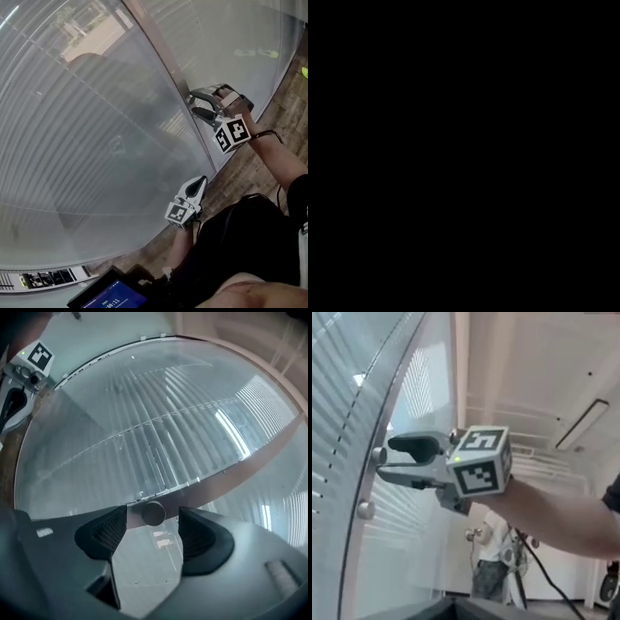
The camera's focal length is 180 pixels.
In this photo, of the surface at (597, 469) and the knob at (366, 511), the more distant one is the surface at (597, 469).
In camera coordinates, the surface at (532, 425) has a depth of 3.5 m.
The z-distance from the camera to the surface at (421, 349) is 0.6 m.
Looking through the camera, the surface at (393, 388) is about 0.4 m away.
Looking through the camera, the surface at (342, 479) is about 0.2 m away.
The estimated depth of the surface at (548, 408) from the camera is 3.0 m.
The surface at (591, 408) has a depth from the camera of 2.2 m.
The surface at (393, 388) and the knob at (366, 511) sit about 0.3 m from each other.
